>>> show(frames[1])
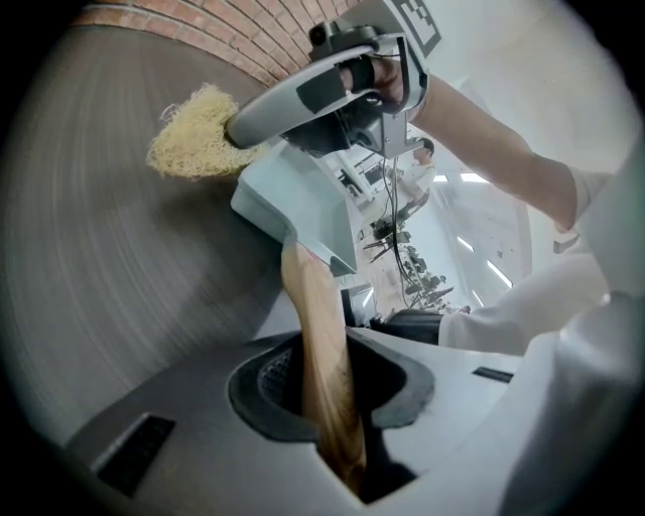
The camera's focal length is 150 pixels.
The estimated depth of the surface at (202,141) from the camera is 6.3 centimeters.
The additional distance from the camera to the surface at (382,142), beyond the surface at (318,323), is 4.5 centimeters.
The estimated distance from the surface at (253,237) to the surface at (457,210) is 516.1 centimeters.
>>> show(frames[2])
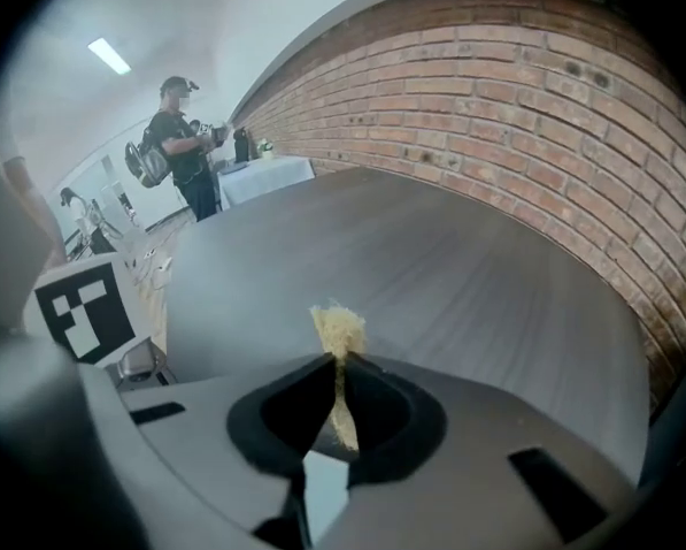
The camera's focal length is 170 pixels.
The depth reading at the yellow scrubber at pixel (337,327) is 11.5 centimeters.
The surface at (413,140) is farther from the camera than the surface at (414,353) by 32.5 centimeters.
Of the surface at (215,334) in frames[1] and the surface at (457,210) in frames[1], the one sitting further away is the surface at (457,210) in frames[1].
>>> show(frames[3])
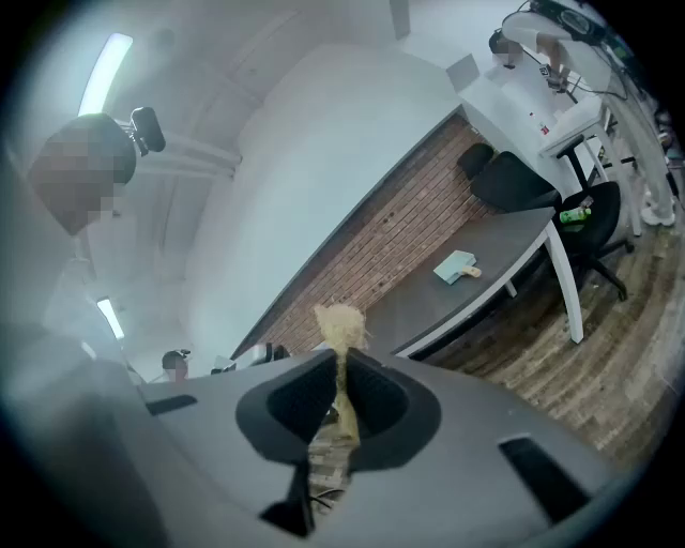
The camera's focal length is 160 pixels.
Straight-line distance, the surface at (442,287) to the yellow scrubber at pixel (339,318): 69.2 centimeters.
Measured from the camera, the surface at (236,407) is 4.2 centimeters away.
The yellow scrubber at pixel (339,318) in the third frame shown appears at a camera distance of 11.3 centimeters.
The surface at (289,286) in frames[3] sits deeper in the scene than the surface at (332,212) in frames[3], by 44.1 centimeters.
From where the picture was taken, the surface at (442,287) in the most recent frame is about 64.0 centimeters away.
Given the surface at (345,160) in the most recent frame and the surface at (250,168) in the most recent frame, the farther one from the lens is the surface at (250,168) in the most recent frame.
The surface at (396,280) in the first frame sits 308.7 centimeters from the camera.
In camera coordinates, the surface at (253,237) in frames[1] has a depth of 12.0 centimeters.
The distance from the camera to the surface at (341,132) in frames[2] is 72.8 centimeters.
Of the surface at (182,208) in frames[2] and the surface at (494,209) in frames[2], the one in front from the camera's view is the surface at (494,209) in frames[2].
